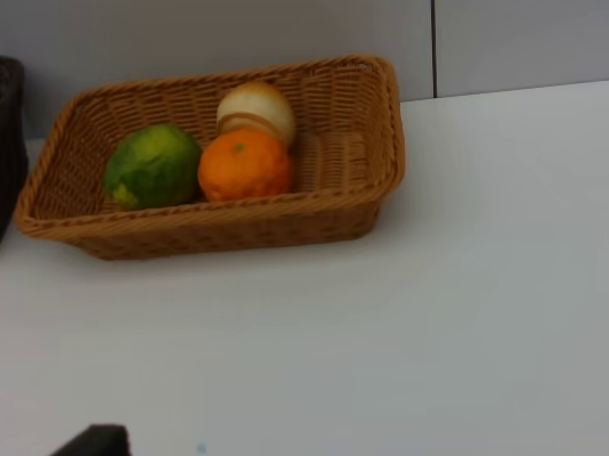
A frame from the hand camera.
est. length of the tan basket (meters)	0.297
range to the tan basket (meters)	0.493
